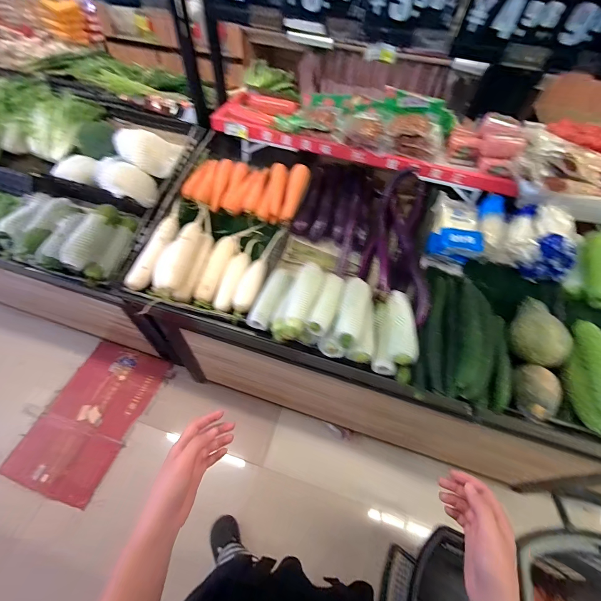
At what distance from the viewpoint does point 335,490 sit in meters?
1.331

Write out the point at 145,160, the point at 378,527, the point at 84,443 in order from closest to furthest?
1. the point at 145,160
2. the point at 378,527
3. the point at 84,443

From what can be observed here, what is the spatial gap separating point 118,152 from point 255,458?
1.359 m

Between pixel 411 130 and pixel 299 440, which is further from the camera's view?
pixel 299 440

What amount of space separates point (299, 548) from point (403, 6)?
180.8 centimetres

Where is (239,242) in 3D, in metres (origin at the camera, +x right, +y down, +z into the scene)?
(-0.191, -0.183, 0.950)

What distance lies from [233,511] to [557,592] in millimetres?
1104

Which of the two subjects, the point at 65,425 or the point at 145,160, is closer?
the point at 145,160

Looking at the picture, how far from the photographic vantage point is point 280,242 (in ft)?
3.150

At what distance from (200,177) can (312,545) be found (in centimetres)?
146.2

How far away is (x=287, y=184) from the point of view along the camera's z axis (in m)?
0.999

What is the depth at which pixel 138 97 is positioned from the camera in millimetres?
1221

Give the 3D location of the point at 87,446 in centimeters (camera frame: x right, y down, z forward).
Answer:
(-96.1, 66.0, 136.3)

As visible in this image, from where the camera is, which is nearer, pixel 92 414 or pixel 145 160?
pixel 145 160

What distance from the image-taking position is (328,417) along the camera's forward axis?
140.3 centimetres

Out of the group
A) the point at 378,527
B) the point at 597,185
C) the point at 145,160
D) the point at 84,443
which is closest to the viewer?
the point at 597,185

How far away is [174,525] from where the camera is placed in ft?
1.141

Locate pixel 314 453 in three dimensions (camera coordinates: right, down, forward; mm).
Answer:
(66, 698, 1382)

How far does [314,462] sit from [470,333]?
39.48 inches

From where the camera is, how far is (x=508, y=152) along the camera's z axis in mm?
880

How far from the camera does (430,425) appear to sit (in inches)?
50.58

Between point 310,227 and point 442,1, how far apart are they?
62.6 cm

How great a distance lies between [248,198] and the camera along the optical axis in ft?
3.401
